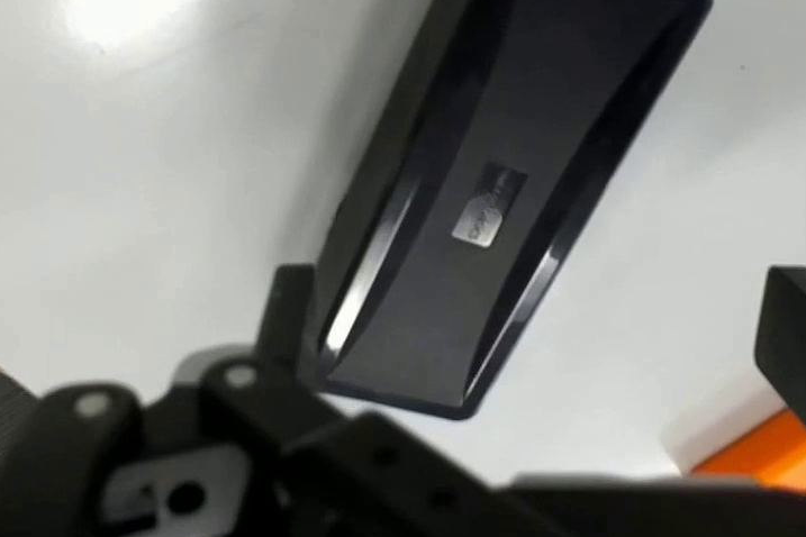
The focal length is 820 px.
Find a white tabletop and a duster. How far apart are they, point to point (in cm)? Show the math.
White tabletop: at (3, 167), depth ≈ 19.9 cm
Duster: at (515, 144), depth ≈ 18.9 cm
Gap in the image plane ≈ 12.2 cm
Depth gap = 19.9 - 18.9 = 1.0 cm
Distance = √(gap in the image plane² + depth gap²) = √(12.2² + 1.0²) = 12.2 cm
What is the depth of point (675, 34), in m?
0.18
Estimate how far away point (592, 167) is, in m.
0.19
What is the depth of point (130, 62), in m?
0.19
